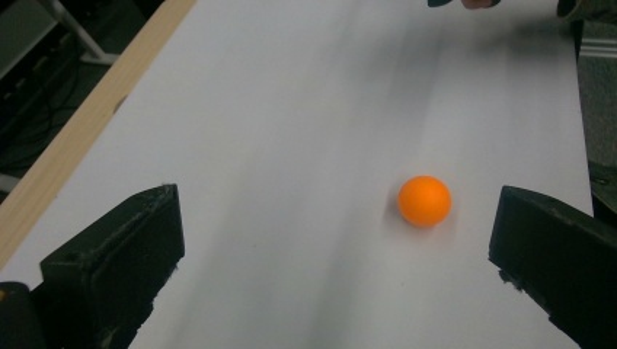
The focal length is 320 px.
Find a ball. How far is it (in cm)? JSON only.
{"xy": [424, 201], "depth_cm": 23.9}
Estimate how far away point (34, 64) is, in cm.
174.3
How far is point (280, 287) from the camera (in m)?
0.259
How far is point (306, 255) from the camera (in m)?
0.269
